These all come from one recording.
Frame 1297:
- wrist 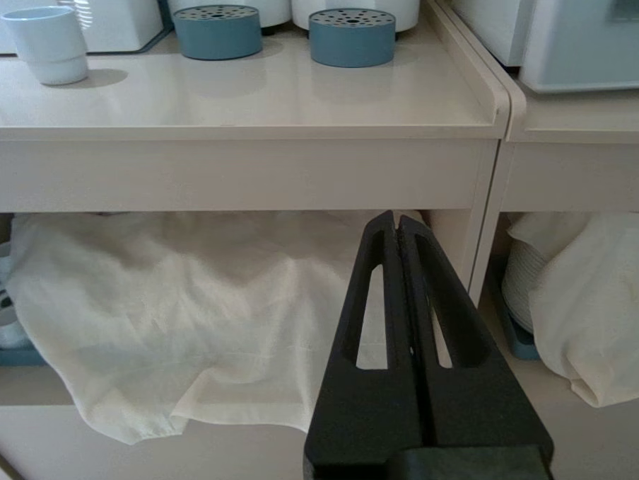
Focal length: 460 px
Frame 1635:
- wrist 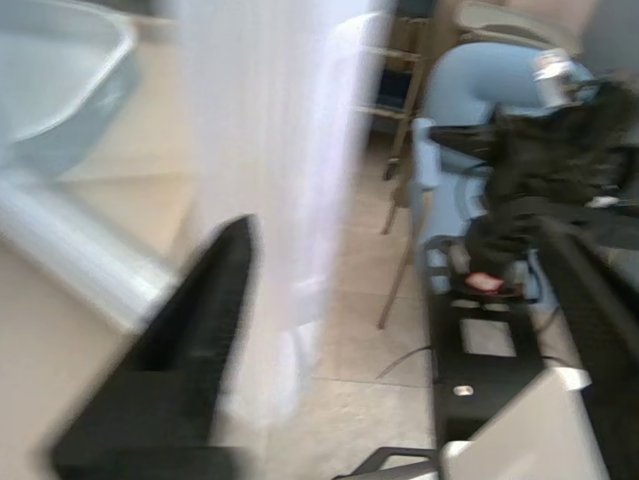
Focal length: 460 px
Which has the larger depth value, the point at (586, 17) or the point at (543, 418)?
point at (586, 17)

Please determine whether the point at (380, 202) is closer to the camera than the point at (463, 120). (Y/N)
N

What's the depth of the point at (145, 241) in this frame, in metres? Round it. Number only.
0.49

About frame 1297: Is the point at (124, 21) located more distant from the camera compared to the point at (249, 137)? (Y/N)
Y

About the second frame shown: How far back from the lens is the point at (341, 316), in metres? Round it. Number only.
1.49

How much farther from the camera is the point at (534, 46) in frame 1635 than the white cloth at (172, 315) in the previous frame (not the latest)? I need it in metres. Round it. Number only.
0.71

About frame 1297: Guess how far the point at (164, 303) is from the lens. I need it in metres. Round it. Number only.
0.77

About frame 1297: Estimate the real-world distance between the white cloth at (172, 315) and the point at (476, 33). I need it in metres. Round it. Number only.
0.66

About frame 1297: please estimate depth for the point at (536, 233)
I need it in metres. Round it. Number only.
0.73

